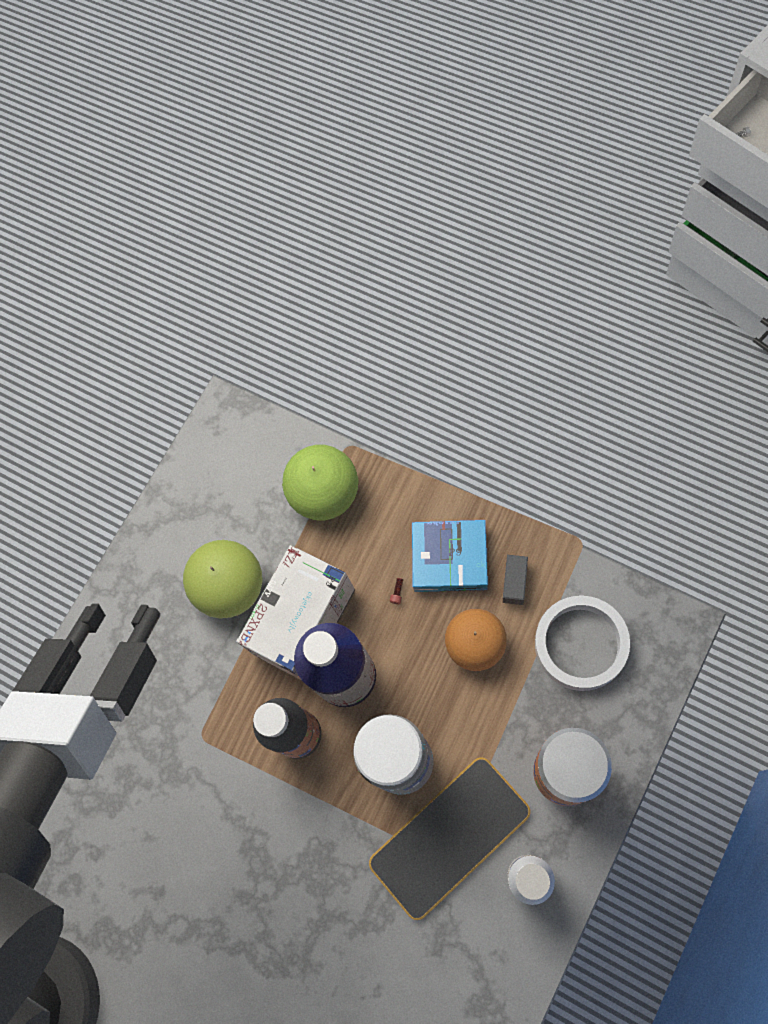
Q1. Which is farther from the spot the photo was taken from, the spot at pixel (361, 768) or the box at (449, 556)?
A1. the box at (449, 556)

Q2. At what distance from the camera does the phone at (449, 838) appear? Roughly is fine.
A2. 102 centimetres

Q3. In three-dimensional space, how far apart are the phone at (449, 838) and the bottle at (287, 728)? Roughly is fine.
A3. 21 centimetres

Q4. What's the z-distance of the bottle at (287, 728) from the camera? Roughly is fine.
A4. 95 centimetres

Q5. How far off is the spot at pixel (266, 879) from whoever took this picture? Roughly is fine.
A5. 103 centimetres

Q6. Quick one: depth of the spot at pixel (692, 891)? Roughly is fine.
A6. 179 centimetres

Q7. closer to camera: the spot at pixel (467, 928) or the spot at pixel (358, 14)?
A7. the spot at pixel (467, 928)

